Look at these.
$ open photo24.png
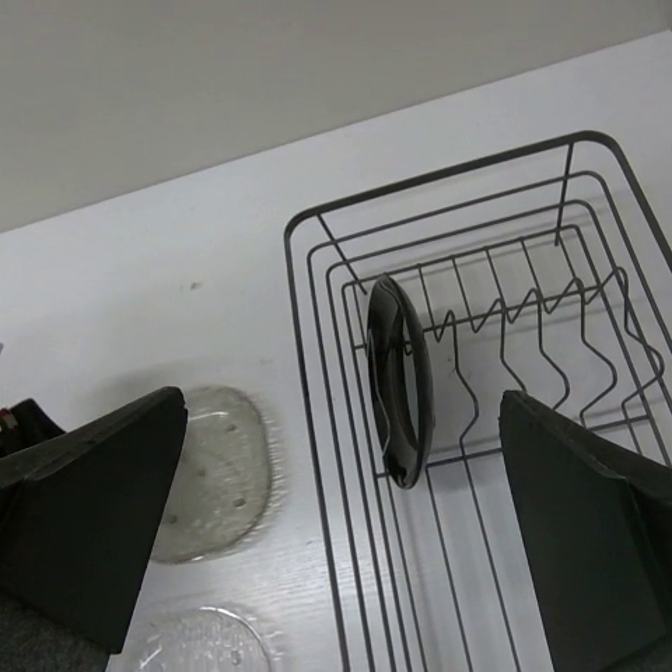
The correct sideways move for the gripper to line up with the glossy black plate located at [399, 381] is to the right.
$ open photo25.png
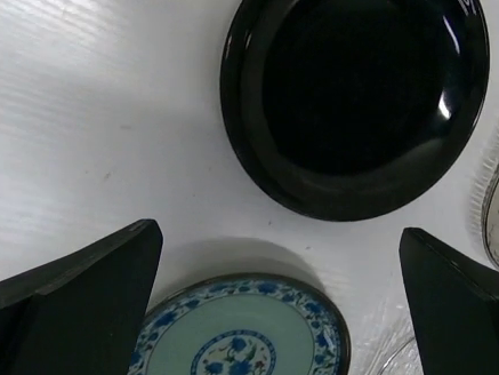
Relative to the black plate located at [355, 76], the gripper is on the left.
